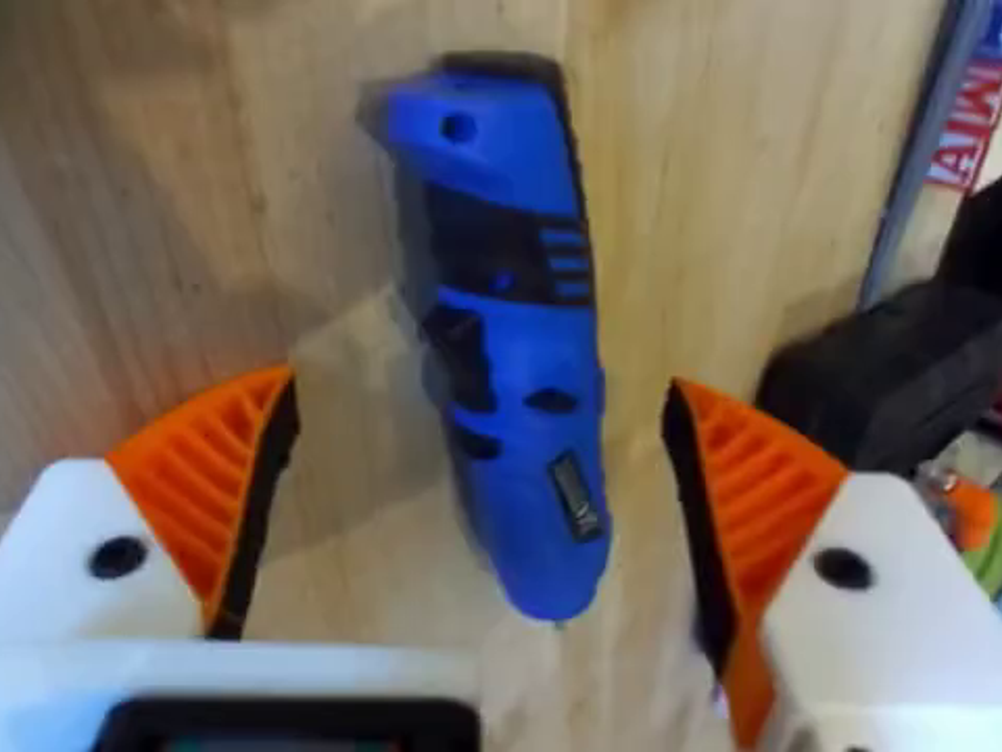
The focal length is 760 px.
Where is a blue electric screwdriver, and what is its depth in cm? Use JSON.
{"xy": [476, 115], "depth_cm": 15.6}
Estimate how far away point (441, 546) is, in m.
0.277
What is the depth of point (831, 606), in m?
0.116
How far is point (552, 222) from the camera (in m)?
0.181
